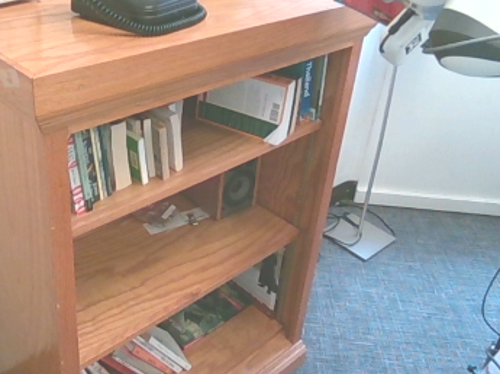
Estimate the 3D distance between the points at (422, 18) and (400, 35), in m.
0.04
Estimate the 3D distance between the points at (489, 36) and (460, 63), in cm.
4.2
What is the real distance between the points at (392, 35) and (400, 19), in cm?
2.4
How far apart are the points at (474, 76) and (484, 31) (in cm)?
6.3
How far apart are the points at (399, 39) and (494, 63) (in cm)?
19.3
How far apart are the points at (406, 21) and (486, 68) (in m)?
0.18
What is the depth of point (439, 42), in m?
0.67
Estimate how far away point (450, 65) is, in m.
0.68
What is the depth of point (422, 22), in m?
0.81
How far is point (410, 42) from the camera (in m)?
0.84
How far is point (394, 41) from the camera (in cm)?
82.5
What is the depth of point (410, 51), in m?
0.86
